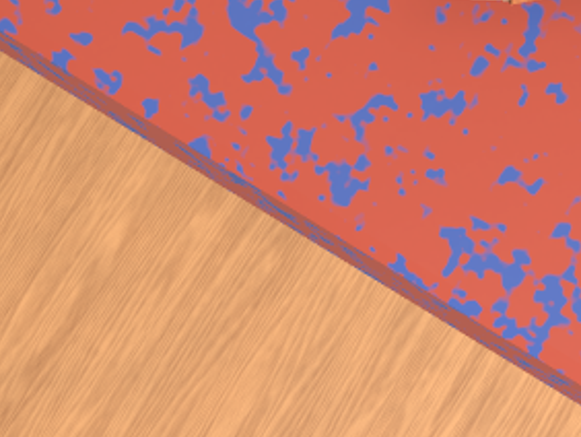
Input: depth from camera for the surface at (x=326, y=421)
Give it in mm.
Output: It's about 750 millimetres away.
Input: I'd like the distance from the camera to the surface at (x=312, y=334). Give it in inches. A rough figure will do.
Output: It's roughly 30 inches from the lens.
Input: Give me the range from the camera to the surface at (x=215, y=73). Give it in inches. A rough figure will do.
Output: 5 inches from the camera.
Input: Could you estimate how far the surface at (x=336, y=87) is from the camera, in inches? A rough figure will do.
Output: Its depth is about 5 inches.
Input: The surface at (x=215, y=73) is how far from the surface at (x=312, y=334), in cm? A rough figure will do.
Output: 63 centimetres or so.
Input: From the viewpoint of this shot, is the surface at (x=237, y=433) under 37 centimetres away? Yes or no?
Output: No
